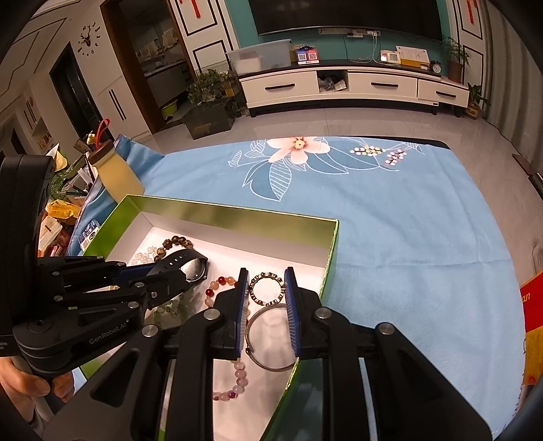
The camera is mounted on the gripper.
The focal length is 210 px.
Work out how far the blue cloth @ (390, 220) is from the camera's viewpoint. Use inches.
roughly 8 in
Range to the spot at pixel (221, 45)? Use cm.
roughly 134 cm
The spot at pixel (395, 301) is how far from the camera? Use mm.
roughly 154 mm
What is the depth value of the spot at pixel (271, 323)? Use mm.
roughly 169 mm
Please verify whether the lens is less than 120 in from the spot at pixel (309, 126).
yes
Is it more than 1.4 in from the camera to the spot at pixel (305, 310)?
yes
